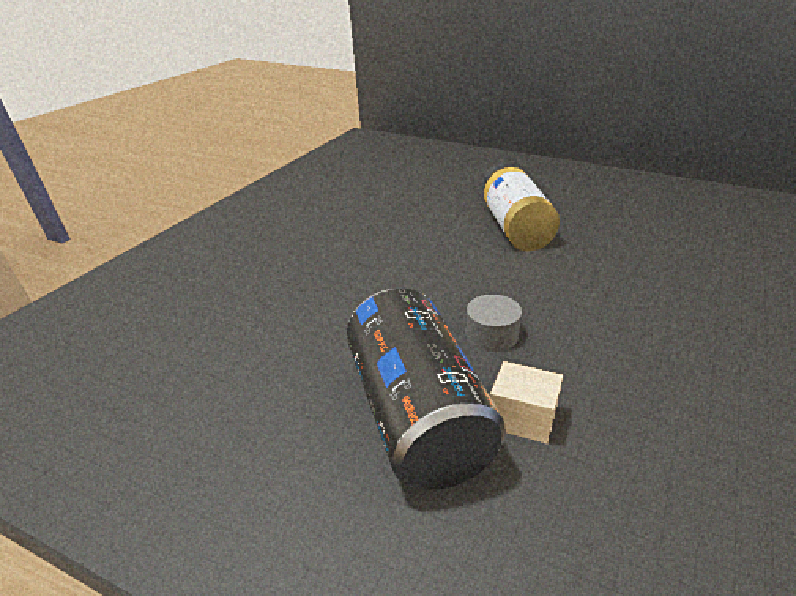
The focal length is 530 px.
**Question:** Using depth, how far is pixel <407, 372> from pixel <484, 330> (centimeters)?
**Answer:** 12

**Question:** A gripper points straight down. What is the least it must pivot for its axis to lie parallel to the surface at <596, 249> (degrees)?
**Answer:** 90

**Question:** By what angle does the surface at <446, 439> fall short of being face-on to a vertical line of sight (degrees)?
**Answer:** 90

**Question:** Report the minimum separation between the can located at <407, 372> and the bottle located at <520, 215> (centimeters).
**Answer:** 16

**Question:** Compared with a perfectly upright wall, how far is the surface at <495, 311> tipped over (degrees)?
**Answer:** 90

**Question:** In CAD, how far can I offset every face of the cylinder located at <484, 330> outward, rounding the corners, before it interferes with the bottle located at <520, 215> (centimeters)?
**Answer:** 11

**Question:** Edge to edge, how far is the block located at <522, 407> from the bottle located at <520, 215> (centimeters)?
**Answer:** 20

